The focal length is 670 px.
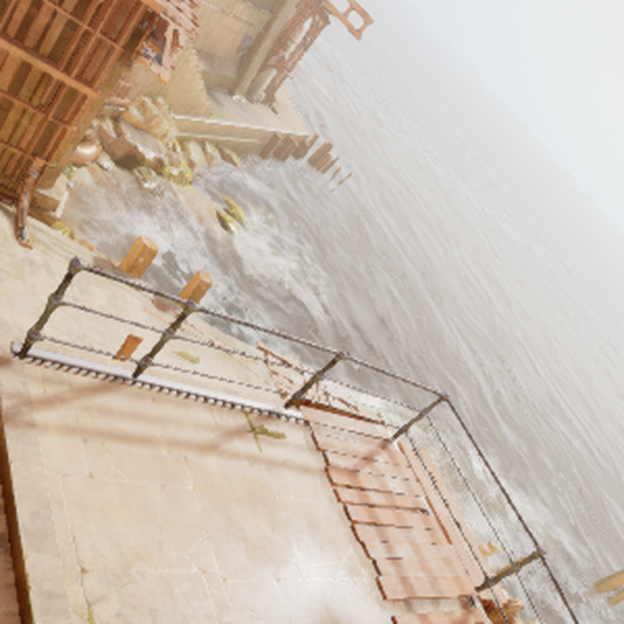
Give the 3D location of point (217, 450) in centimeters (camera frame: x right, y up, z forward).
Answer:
(-89, -132, 609)

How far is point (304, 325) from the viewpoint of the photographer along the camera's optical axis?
1069 inches

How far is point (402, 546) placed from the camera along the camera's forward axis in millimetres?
6990

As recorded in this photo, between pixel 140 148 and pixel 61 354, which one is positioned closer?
pixel 61 354

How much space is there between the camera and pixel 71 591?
402 cm

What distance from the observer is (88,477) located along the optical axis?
15.8ft

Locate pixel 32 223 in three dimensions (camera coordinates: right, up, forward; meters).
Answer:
(-5.54, 1.64, 13.48)

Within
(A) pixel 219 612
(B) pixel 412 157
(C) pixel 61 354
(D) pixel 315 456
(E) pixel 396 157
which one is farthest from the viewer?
(B) pixel 412 157

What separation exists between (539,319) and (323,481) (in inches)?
2521

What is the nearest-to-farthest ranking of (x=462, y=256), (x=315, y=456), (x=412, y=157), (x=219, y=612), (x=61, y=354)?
1. (x=219, y=612)
2. (x=61, y=354)
3. (x=315, y=456)
4. (x=462, y=256)
5. (x=412, y=157)

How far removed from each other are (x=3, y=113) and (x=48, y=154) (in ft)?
3.41

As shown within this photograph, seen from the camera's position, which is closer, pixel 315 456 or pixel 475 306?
pixel 315 456

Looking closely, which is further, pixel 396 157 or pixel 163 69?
pixel 396 157

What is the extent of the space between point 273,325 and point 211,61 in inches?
520

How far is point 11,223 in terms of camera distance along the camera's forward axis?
508 inches

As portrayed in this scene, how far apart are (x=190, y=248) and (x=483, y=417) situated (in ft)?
62.3

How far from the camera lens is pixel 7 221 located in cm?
1285

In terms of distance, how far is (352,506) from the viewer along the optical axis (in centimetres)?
687

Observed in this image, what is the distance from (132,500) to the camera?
4931 millimetres

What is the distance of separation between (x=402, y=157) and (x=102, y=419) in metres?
72.3

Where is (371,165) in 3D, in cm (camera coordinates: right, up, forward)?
(500, 1195, 5996)

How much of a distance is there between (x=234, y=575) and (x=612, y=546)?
36339 millimetres

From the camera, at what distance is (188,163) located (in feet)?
92.3
